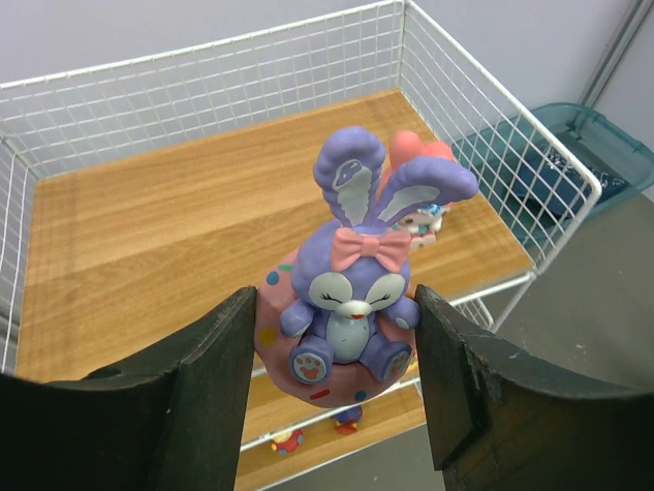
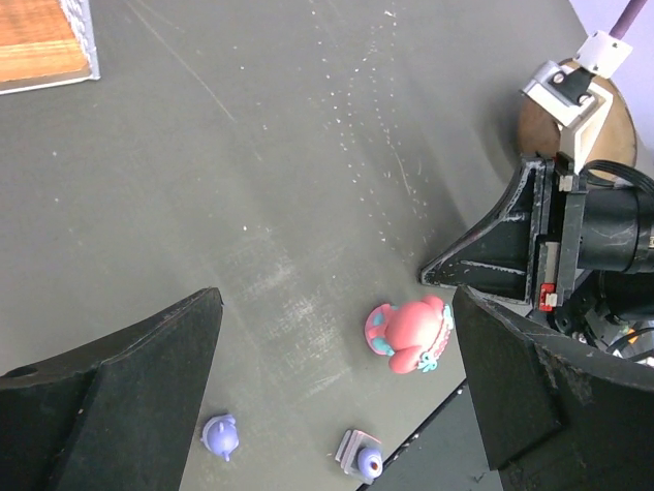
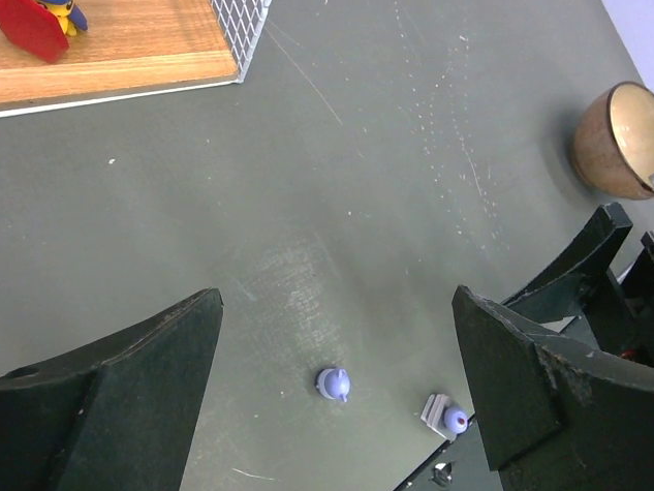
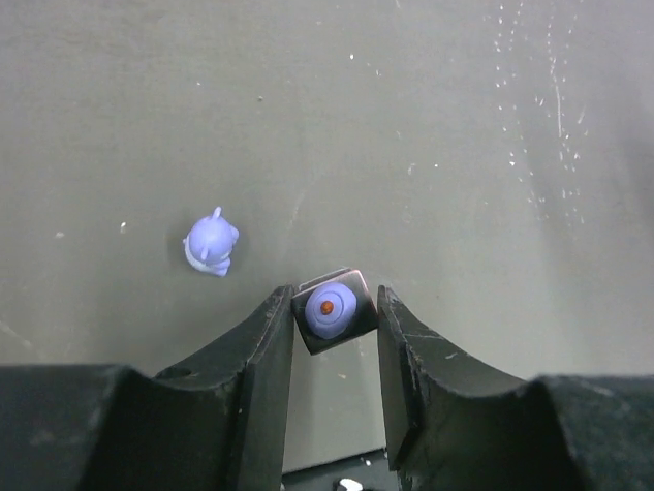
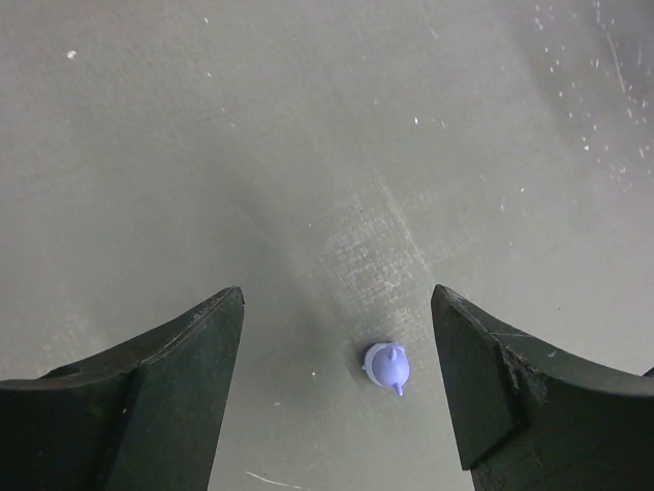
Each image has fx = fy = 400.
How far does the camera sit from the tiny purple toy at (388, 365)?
It's 17.9 cm away.
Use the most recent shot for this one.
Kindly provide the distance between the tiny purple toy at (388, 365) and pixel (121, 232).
Straight line: 13.3 cm.
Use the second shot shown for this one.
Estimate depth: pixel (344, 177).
31.9 cm.
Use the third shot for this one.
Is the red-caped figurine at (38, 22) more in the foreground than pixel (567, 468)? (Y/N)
N.
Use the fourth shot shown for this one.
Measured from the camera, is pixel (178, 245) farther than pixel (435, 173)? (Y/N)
N.
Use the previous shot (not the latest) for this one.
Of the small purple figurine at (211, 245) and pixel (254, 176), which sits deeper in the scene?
Pixel (254, 176) is the farther one.
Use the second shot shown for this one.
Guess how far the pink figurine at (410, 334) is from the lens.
The pink figurine at (410, 334) sits about 25.8 cm away.
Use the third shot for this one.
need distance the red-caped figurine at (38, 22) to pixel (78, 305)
approx 15.3 cm
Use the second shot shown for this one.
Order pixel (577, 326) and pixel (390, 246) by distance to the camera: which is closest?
Pixel (390, 246) sits closer.
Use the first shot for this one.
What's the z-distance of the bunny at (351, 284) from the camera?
Roughly 11.5 cm from the viewpoint.
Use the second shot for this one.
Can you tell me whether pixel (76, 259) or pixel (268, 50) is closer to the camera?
Pixel (76, 259), by the look of it.
